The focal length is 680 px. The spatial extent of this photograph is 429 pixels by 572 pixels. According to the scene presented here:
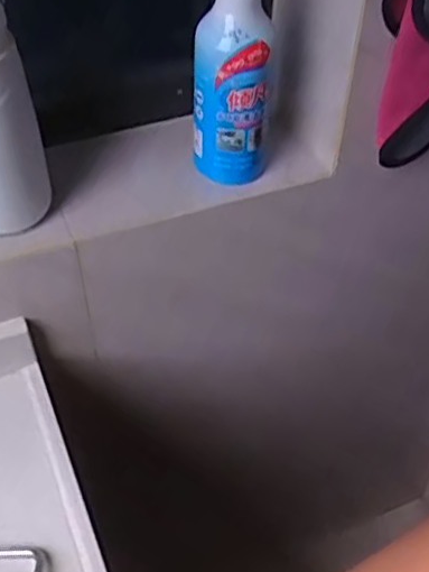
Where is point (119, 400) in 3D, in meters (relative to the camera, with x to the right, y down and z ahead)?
(-0.101, 0.121, 0.727)

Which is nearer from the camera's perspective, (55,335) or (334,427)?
(55,335)

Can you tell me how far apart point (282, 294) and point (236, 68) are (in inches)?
10.77

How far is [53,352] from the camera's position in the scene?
64.0cm

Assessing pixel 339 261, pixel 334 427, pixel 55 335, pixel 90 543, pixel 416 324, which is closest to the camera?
pixel 90 543

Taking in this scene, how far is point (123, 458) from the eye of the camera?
2.499ft

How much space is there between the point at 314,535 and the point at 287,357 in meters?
0.427

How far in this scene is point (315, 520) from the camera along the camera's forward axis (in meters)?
1.120

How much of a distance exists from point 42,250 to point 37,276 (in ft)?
0.085

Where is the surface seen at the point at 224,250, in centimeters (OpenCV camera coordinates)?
(1.0, -3.3, 64.3)

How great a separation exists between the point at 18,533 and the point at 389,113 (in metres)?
0.446

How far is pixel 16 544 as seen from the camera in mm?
515

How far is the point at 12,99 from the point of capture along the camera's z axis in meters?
0.497

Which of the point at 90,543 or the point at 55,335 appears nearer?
the point at 90,543

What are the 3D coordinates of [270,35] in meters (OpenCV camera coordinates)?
(0.045, -0.201, 0.544)

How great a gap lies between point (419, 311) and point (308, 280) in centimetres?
23.7

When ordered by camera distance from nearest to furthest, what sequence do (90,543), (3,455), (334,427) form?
(90,543) < (3,455) < (334,427)

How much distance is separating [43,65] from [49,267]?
0.207m

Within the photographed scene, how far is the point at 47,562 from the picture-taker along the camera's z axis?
0.502 meters

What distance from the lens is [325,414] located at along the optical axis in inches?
38.95

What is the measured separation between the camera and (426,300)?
886 mm

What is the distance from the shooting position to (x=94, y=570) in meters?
0.492

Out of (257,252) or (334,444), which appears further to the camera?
(334,444)
